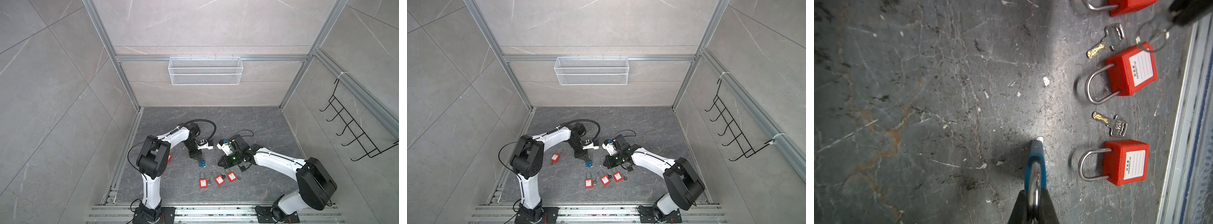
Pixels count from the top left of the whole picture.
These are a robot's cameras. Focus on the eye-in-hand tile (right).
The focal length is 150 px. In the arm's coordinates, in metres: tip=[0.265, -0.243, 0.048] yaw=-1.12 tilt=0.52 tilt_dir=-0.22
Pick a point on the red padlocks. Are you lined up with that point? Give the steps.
Red padlocks: at (1130, 70)
Going straight down, the gripper lands at: (1015, 173)
Offset right in the picture ≈ 0.107 m
Offset up in the picture ≈ 0.085 m
Picture right, in the arm's axes = (cos(yaw), sin(yaw)) = (cos(-1.12), sin(-1.12)) = (0.436, -0.900)
Picture up, in the arm's axes = (-sin(yaw), cos(yaw)) = (0.900, 0.436)
Move = offset right · picture right + offset up · picture up = 0.107 · (0.436, -0.900) + 0.085 · (0.900, 0.436) = (0.123, -0.059) m
New position = tip + move = (0.265, -0.243) + (0.123, -0.059) = (0.388, -0.302) m
Length of the move = √(0.123² + (-0.059)²) = 0.136 m
Lined up (within 0.02 m)? 0.136 ≥ 0.02, so no
